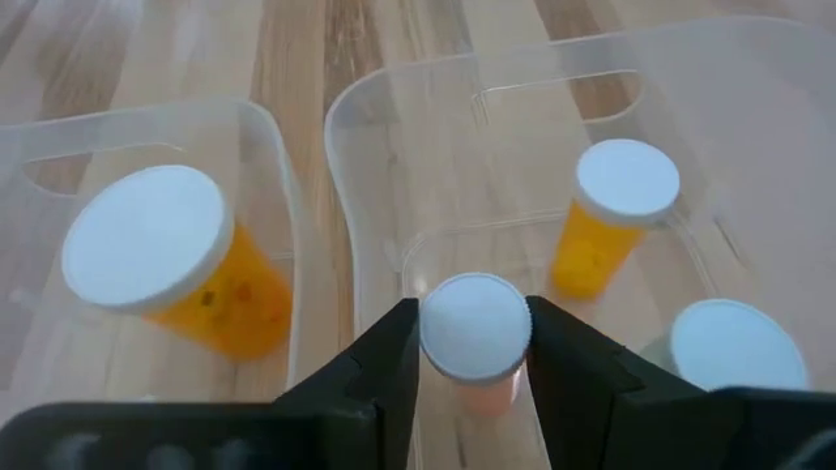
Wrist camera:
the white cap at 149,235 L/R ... left
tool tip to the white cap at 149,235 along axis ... 0.4 inches
